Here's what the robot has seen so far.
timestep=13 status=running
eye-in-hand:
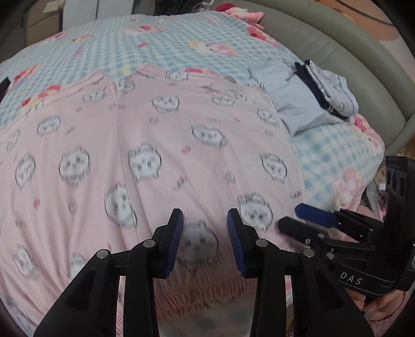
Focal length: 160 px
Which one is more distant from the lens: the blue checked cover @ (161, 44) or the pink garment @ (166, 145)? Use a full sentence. From the camera's viewpoint, the farther of the blue checked cover @ (161, 44) and the pink garment @ (166, 145) is the blue checked cover.
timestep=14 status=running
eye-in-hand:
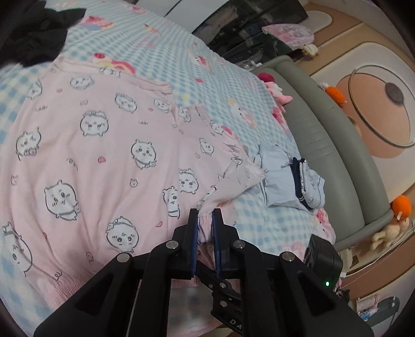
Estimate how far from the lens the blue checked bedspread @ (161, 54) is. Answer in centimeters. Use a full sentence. The distance from the camera to the blue checked bedspread @ (161, 54) comes out to 41.0 centimeters.
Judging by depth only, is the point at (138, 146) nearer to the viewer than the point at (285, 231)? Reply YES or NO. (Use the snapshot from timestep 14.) YES
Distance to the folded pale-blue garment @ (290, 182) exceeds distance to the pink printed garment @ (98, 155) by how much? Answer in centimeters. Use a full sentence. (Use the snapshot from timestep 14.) Measured from the camera, the folded pale-blue garment @ (290, 182) sits behind the pink printed garment @ (98, 155) by 27.1 centimeters.
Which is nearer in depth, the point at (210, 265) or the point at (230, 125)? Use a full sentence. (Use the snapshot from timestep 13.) When the point at (210, 265) and the point at (230, 125) are compared by distance to the camera, the closer is the point at (210, 265).
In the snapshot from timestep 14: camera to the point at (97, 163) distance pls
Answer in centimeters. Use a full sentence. By my estimate, the point at (97, 163) is 14.8 centimeters from the camera.
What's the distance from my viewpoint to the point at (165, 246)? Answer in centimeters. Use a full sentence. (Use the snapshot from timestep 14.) Looking through the camera, the point at (165, 246) is about 7.5 centimeters away.
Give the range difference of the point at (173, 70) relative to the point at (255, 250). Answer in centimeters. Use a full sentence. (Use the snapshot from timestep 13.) From the viewpoint, the point at (173, 70) is farther than the point at (255, 250) by approximately 21.4 centimeters.
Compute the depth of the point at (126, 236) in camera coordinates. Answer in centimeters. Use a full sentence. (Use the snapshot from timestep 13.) The point at (126, 236) has a depth from the camera of 12.3 centimeters.
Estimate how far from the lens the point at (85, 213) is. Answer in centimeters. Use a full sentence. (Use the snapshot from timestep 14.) From the lens, the point at (85, 213) is about 11.8 centimeters away.
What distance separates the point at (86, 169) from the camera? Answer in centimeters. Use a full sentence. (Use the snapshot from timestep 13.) From the lens, the point at (86, 169) is about 14.1 centimeters away.
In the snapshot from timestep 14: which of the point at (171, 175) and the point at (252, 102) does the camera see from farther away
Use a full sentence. Between the point at (171, 175) and the point at (252, 102), the more distant from the lens is the point at (252, 102).
